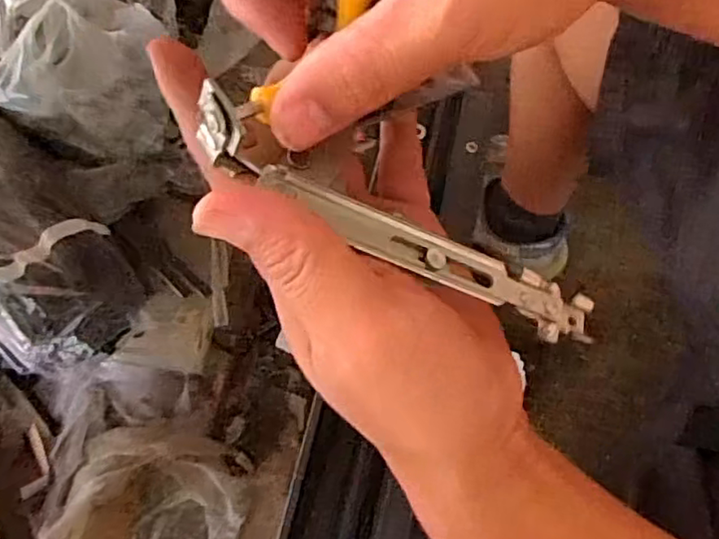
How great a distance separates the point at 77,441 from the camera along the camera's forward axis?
82.0 cm

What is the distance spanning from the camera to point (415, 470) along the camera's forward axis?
21.2cm

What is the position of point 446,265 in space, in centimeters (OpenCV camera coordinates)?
(3.2, -0.2, 22.4)

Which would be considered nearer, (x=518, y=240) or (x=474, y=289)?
(x=474, y=289)

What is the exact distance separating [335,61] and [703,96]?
346mm

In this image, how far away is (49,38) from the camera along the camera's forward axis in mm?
666

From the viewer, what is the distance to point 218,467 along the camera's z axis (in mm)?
818

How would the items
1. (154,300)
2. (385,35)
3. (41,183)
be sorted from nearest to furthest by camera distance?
1. (385,35)
2. (41,183)
3. (154,300)

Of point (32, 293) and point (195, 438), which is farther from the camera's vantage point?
point (195, 438)

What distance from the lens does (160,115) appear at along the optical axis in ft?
2.395

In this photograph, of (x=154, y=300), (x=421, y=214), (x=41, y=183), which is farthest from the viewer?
(x=154, y=300)

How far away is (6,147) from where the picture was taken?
64.9 centimetres

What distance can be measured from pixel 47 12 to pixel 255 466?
0.575 m

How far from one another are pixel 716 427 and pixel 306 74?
0.372 metres

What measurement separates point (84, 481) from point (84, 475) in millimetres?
13

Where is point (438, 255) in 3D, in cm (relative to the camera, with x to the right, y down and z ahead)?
(2.9, -0.5, 22.3)

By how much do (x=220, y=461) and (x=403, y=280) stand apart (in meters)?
0.687

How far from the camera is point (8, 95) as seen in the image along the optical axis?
2.155 feet

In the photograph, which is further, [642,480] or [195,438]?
[195,438]

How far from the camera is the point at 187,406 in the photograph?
2.829 feet

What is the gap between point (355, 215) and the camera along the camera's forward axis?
0.218 m

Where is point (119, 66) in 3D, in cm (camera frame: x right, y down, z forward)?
(-23.9, -20.7, 66.1)

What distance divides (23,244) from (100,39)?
0.218 meters
